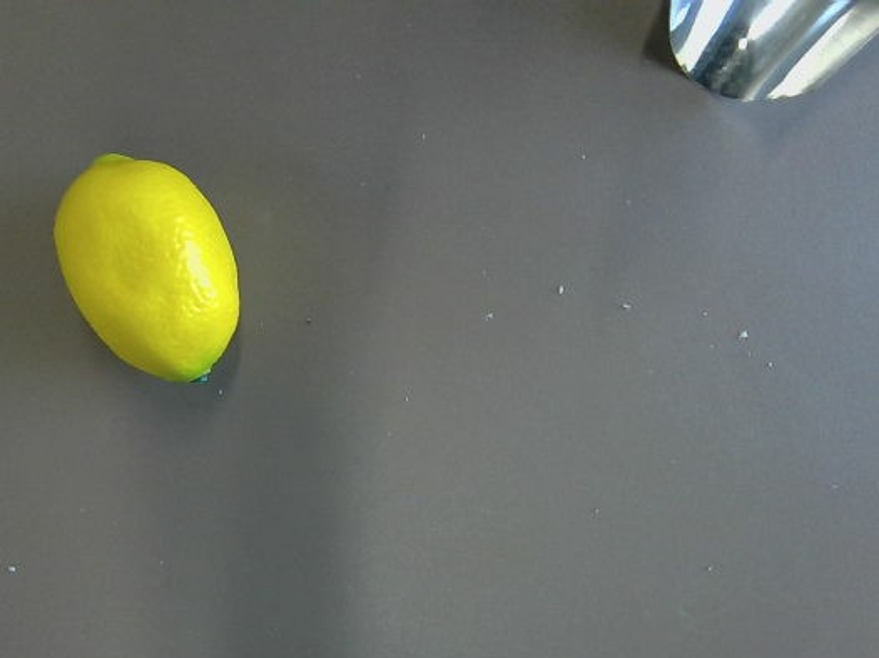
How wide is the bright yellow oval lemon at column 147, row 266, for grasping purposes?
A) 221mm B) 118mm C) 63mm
C
